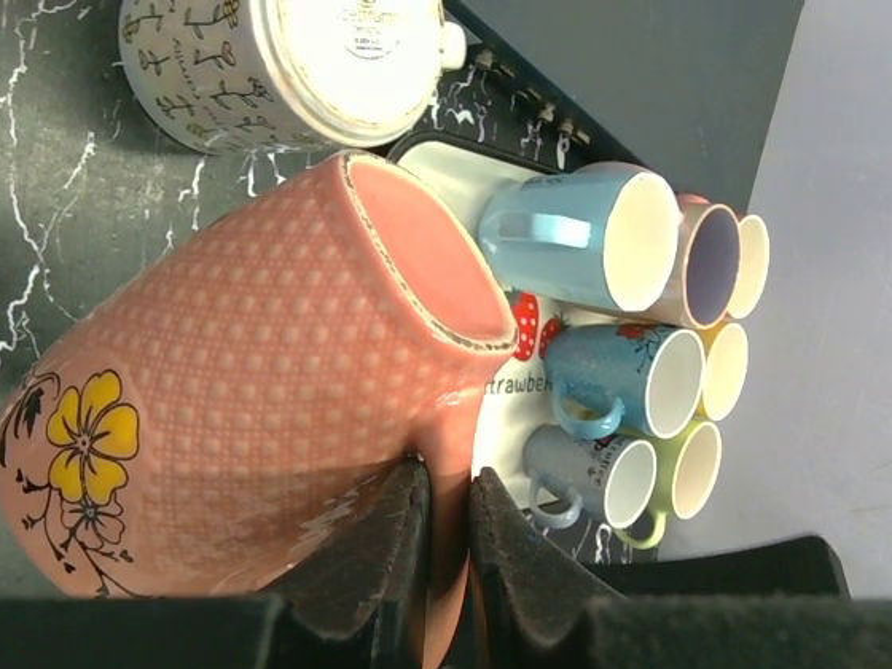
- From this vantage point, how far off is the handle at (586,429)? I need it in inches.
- I'd say 18.8 inches.
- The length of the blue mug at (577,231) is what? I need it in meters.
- 0.127 meters, roughly.
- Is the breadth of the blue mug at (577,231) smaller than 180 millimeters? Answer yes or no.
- yes
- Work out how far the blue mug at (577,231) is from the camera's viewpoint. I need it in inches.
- About 15.0 inches from the camera.
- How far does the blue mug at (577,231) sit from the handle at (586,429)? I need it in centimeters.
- It's about 15.3 centimeters.
